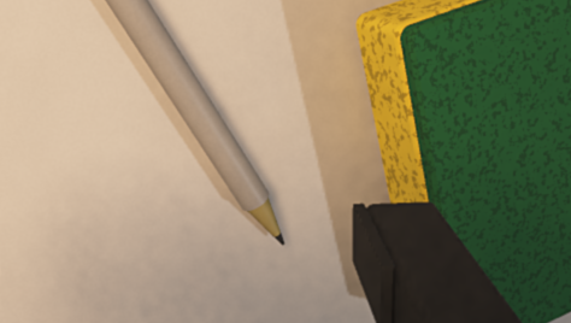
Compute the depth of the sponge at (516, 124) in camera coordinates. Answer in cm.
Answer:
Close to 21.2 centimetres.
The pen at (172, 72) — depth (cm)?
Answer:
It's 19.3 centimetres away.
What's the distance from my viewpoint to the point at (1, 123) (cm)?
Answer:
The point at (1, 123) sits about 18.9 centimetres away.
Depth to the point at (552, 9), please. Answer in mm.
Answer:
I'd say 204 millimetres.
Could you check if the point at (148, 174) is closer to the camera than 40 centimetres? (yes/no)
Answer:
yes
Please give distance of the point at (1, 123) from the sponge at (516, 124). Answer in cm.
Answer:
It's about 13.6 centimetres.
